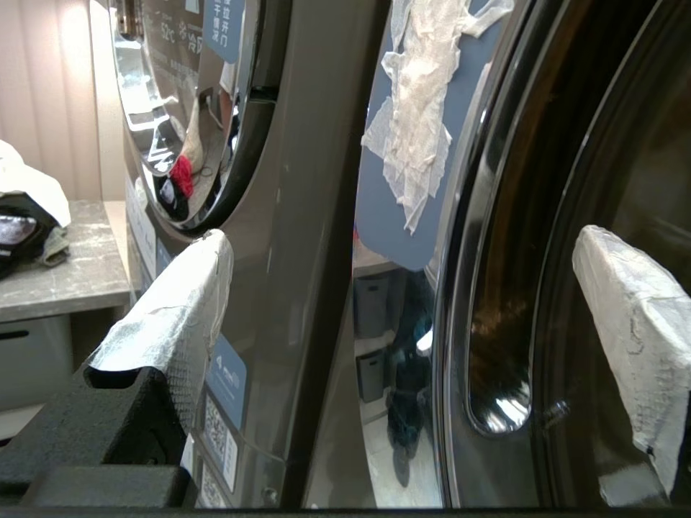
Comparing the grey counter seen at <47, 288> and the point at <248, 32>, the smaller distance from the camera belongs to the point at <248, 32>.
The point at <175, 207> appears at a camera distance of 0.546m.
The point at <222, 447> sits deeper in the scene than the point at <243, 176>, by 0.149m.
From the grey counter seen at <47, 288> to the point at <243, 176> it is 0.915m.
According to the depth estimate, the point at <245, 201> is 0.411m from the camera.
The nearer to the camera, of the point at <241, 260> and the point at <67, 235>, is the point at <241, 260>.
